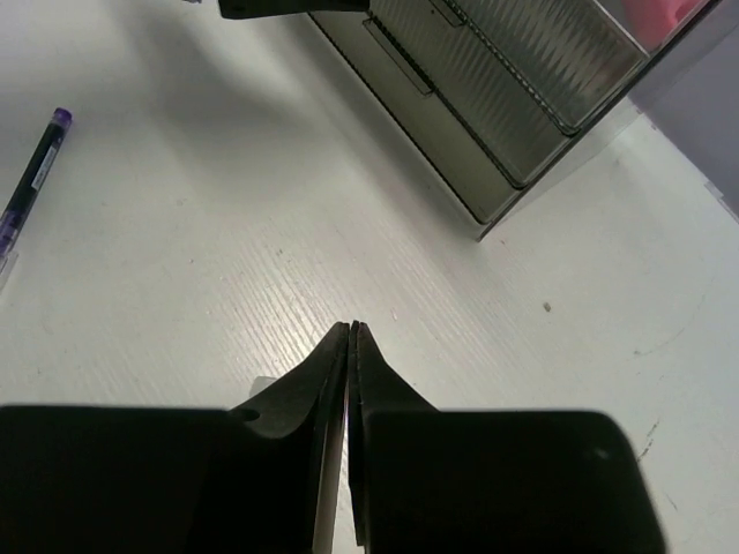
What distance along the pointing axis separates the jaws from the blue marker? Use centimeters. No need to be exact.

11 centimeters

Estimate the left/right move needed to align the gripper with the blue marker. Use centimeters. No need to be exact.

Left 20 centimeters

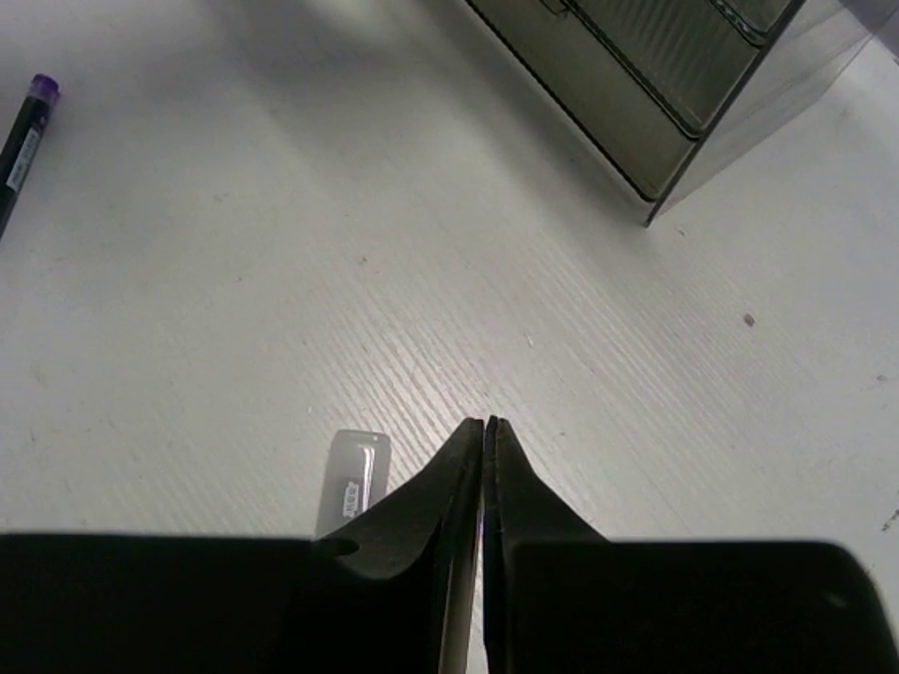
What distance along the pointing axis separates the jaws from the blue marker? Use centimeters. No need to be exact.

18 centimeters

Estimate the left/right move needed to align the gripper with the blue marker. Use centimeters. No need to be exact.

Left 20 centimeters

